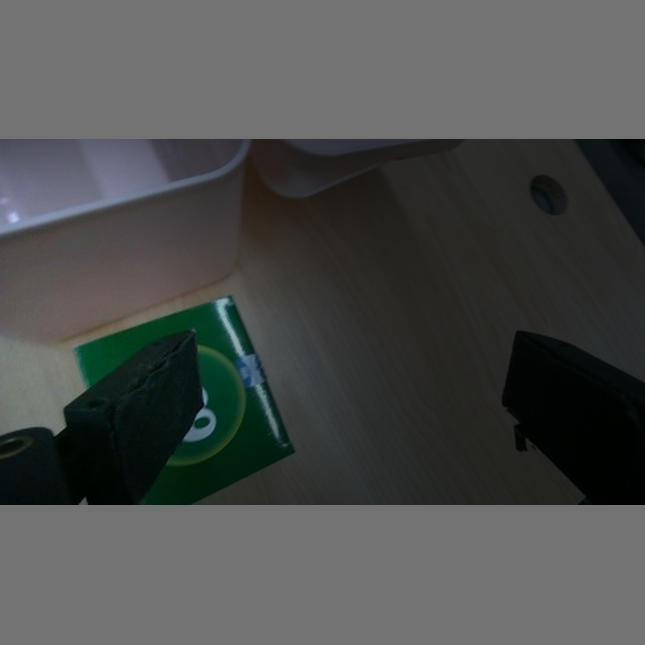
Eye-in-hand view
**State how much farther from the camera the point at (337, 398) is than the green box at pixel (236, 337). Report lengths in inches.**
3.3in.

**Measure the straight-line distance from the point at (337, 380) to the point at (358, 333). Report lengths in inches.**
1.7in.

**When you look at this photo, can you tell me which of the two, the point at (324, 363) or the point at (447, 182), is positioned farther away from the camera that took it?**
The point at (447, 182).

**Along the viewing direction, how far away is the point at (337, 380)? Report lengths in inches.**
10.1in.

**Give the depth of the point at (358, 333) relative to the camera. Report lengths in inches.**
10.6in.

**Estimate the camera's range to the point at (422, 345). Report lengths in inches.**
11.1in.

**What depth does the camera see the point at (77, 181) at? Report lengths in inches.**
9.8in.

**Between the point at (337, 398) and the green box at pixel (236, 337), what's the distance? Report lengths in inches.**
4.4in.

